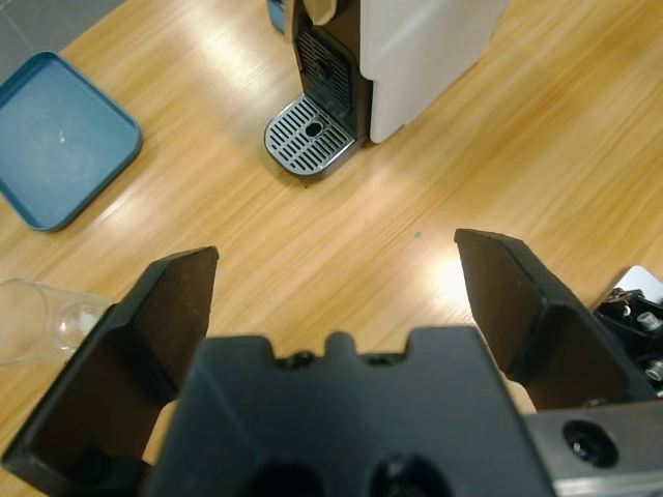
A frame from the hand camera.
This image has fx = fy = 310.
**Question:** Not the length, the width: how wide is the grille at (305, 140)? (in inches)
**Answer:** Around 3.2 in, I'd say.

